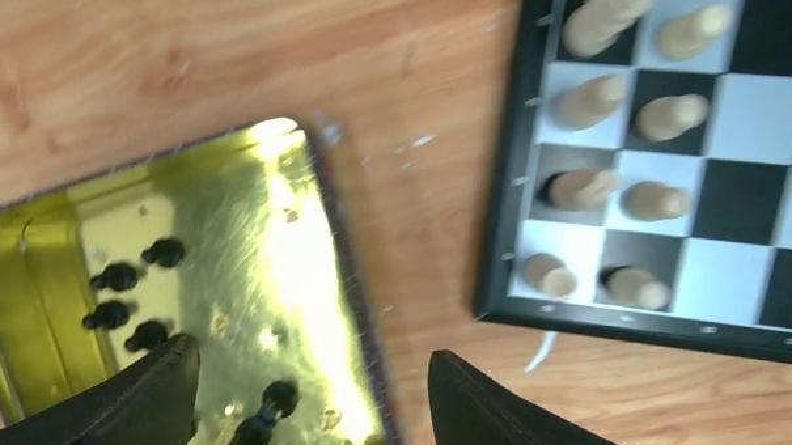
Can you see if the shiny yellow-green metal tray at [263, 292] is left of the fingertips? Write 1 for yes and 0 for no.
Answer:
1
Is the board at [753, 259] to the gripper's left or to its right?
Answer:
right
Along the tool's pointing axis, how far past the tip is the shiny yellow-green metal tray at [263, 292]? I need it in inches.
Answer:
3.6
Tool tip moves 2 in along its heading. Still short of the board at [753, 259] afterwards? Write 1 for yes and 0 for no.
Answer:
1
